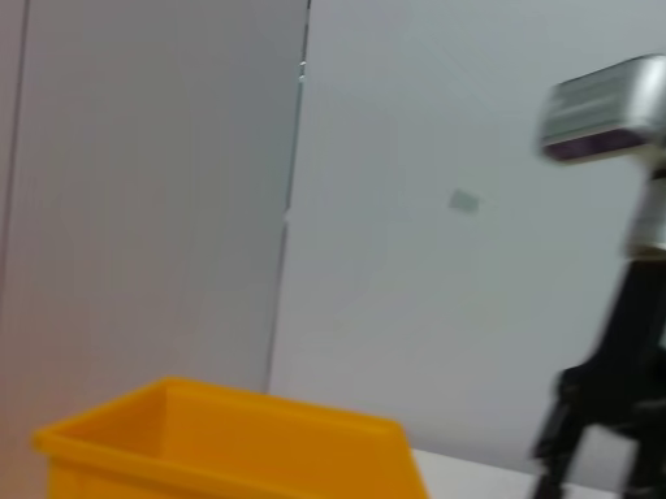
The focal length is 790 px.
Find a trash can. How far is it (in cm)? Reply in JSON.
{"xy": [223, 442], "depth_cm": 57.3}
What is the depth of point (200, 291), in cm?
73.1
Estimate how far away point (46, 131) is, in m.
0.520
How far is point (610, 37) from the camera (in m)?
0.796
